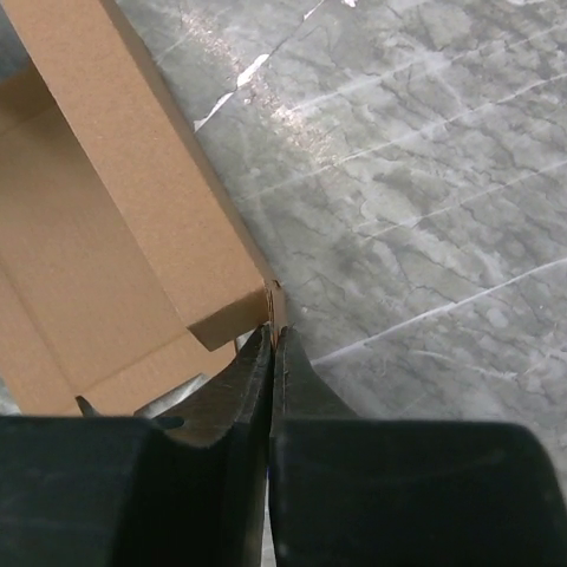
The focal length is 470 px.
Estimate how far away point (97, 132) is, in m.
0.12
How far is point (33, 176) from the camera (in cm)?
21.4
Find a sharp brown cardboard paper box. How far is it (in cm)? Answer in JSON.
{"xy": [79, 225], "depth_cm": 21.3}
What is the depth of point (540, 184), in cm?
19.6
